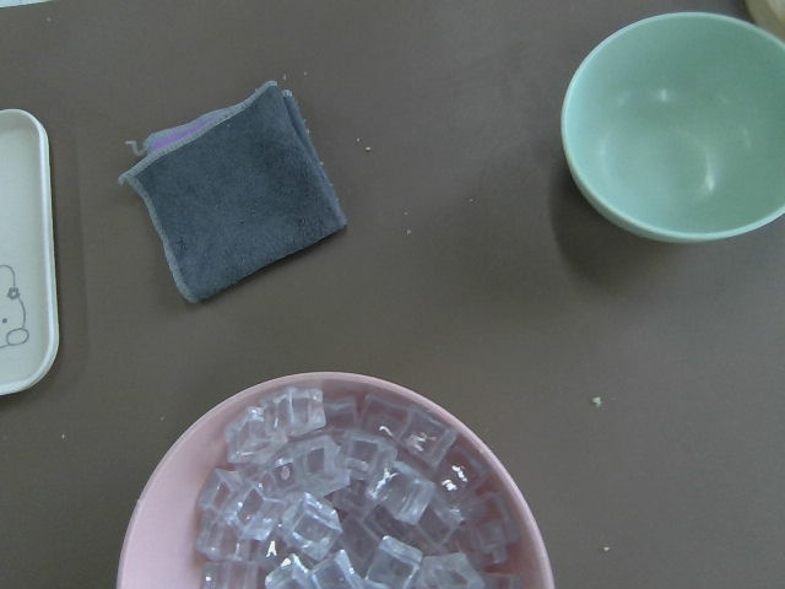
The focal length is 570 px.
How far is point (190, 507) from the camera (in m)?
0.30
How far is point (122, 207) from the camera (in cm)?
41.9
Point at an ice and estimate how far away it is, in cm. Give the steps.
Position in the image: (309, 522)
Edge pixels: (286, 511), (335, 540)
Span in pixels = √((335 - 286)² + (540 - 511)²) = 57 px
Physical span ≈ 2.9 cm
Depth = focal length · physical span / span in pixels = 570 · 2.9 / 57 = 29.0 cm
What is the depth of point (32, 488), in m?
0.39
